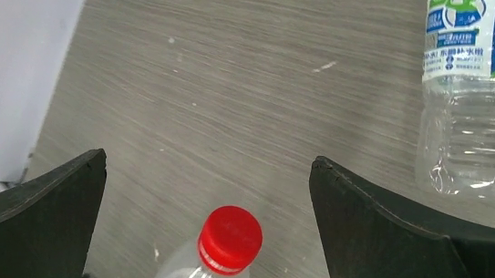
Suppose the blue-white label near (464, 6) stays put and the red cap near (232, 238) is blown toward it. Would the red cap near (232, 238) drift to the right in the photo?
A: no
B: yes
B: yes
Would a gripper starting at the right edge of the image have less or more risk of hitting the blue-white label near (464, 6) than one at the left edge?
A: less
B: more
B: more
